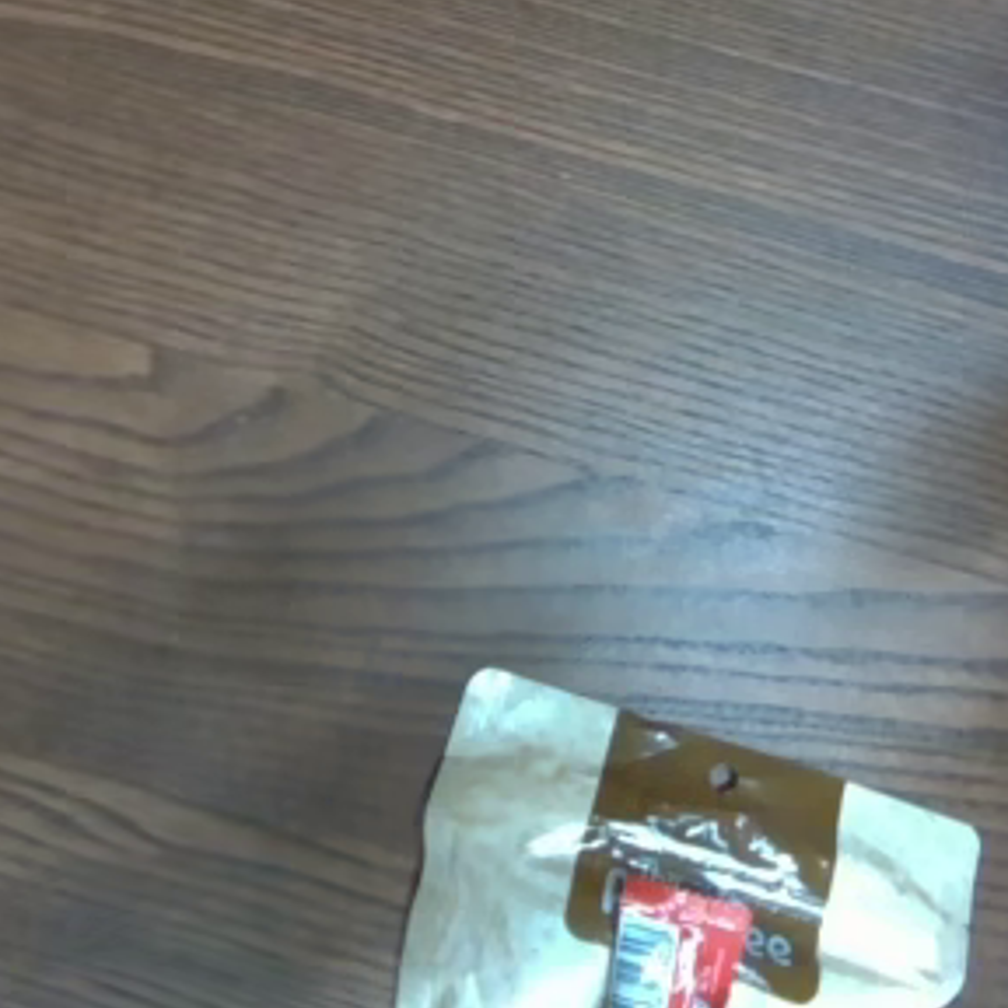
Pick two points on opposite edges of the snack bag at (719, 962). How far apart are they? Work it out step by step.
True span: about 15.1 cm
Edge pixels: (416, 912), (948, 1001)
Span in pixels = sqrt((948 - 416)^2 + (1001 - 912)^2) = 539 px
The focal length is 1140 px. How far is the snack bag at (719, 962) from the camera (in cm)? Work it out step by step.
Depth = focal length * true span / span in pixels = 1140 * 15.1 / 539 = 31.9 cm
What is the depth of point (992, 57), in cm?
34.1
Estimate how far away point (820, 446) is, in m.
0.335
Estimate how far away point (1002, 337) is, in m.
0.338
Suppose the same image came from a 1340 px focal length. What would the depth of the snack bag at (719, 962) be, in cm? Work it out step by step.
Depth = focal length * true span / span in pixels = 1340 * 15.1 / 539 = 37.5 cm
